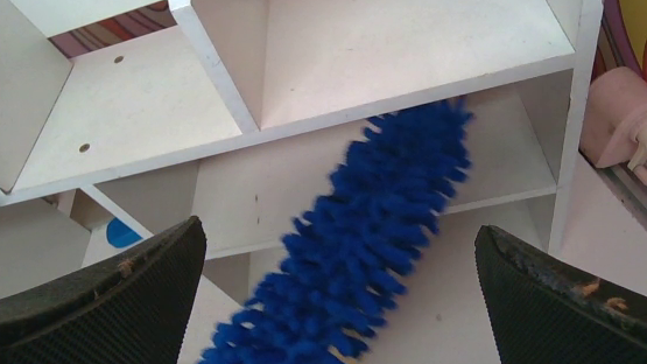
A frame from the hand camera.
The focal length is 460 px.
I'm aiming for the pink bottle: left or right from here? Tell me briefly.
Easy: right.

